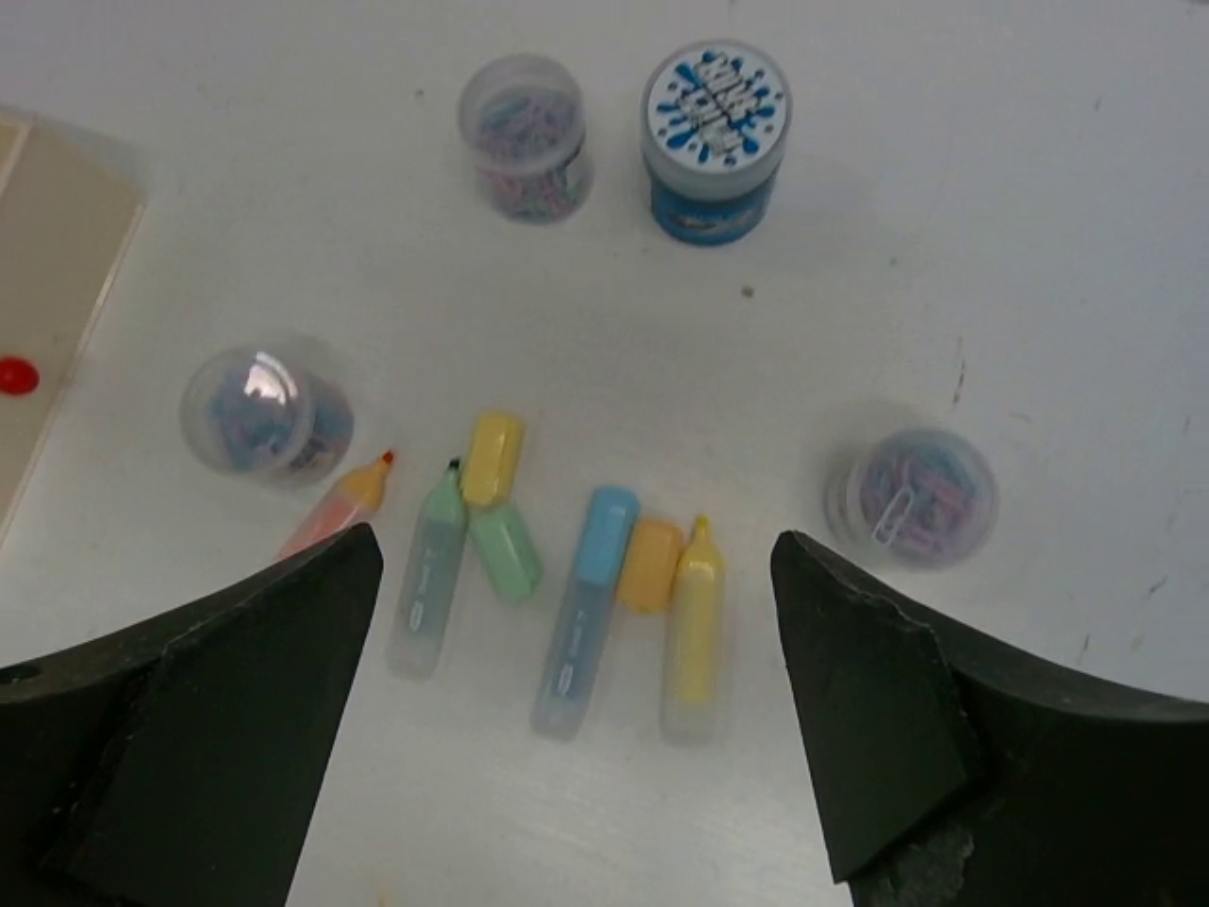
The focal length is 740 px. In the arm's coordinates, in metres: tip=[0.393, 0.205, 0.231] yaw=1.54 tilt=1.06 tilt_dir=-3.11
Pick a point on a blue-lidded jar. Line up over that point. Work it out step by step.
Blue-lidded jar: pixel (715, 99)
Where the gripper would land: (631, 572)
Offset right in the picture ≈ 0.037 m
Offset up in the picture ≈ 0.194 m
Picture right, in the arm's axes = (cos(yaw), sin(yaw)) = (cos(1.54), sin(1.54)) = (0.031, 1.000)
Picture up, in the arm's axes = (-sin(yaw), cos(yaw)) = (-1.000, 0.031)
Move = offset right · picture right + offset up · picture up = 0.037 · (0.031, 1.000) + 0.194 · (-1.000, 0.031) = (-0.193, 0.043) m
Target = tip + move = (0.393, 0.205) + (-0.193, 0.043) = (0.200, 0.248) m
Length of the move = √((-0.193)² + 0.043²) = 0.198 m
Lined up to begin with (within 0.02 m)? 0.198 ≥ 0.02, so no
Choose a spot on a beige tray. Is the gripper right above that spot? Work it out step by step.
Beige tray: pixel (68, 216)
Where the gripper would land: (631, 572)
Offset right in the picture ≈ -0.276 m
Offset up in the picture ≈ 0.169 m
Picture right, in the arm's axes = (cos(yaw), sin(yaw)) = (cos(1.54), sin(1.54)) = (0.031, 1.000)
Picture up, in the arm's axes = (-sin(yaw), cos(yaw)) = (-1.000, 0.031)
Move = offset right · picture right + offset up · picture up = -0.276 · (0.031, 1.000) + 0.169 · (-1.000, 0.031) = (-0.178, -0.271) m
Target = tip + move = (0.393, 0.205) + (-0.178, -0.271) = (0.215, -0.066) m
Length of the move = √((-0.178)² + (-0.271)²) = 0.324 m
Lined up (within 0.02 m)? 0.324 ≥ 0.02, so no
